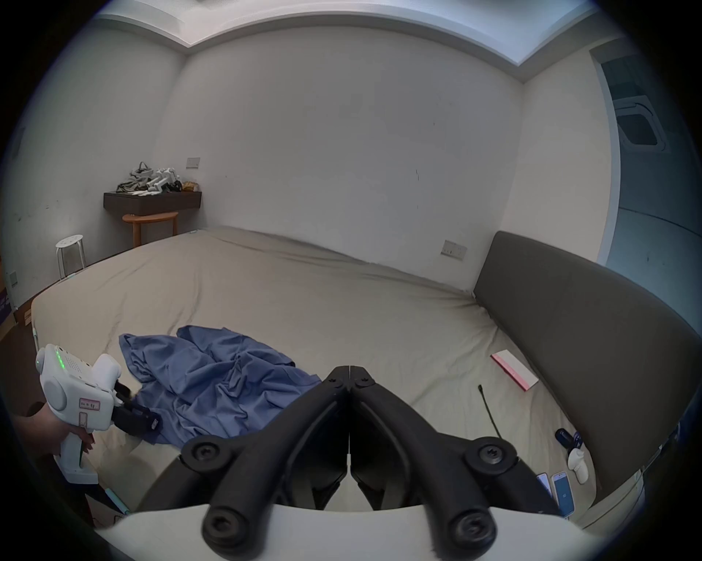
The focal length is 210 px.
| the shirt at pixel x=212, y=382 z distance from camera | 0.303 metres |
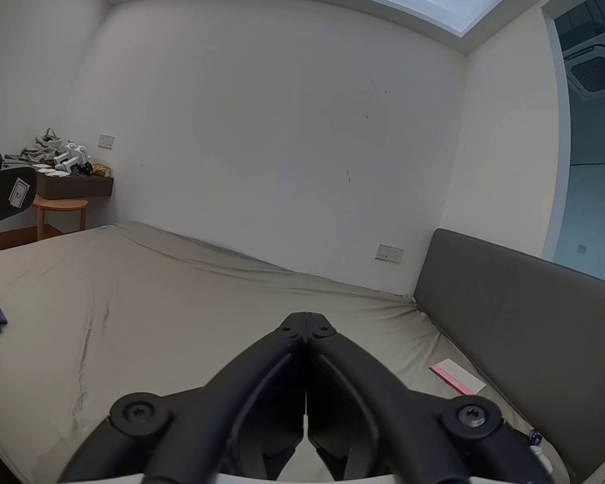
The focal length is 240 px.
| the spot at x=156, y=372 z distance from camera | 0.478 metres |
